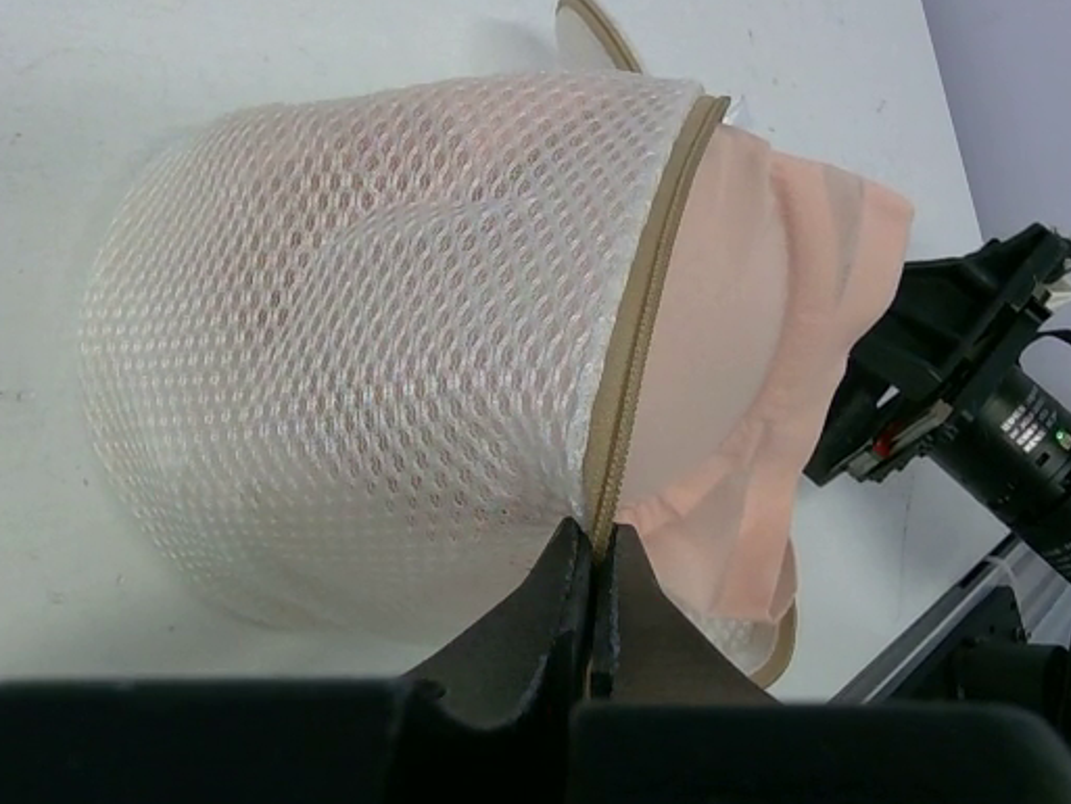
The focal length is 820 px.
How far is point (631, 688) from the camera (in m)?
0.076
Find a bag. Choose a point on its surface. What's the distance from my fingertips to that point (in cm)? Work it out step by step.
Where the fingertips would meet: pixel (603, 537), depth ≈ 14.9 cm
Bag: pixel (403, 328), depth ≈ 16.0 cm
Forward = object depth - fingertip depth = 16.0 - 14.9 = 1.1 cm
Right of the fingertips ≈ -3.9 cm
Down from the fingertips ≈ -3.9 cm
Total distance = sqrt(forward^2 + right^2 + down^2) = sqrt(1.1^2 + (-3.9)^2 + (-3.9)^2) = 5.6 cm
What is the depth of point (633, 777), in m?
0.031
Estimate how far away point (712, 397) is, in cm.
19.5
